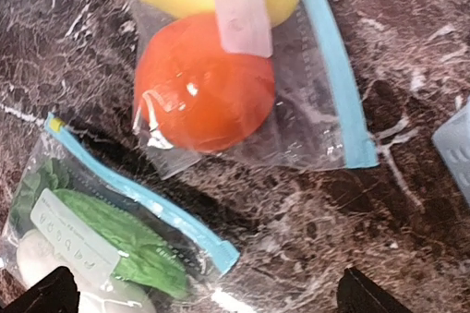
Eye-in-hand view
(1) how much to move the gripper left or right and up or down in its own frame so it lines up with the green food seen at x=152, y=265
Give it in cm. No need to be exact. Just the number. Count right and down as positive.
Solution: [-3, 6]
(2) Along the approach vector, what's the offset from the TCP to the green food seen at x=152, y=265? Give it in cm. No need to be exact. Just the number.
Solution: 6
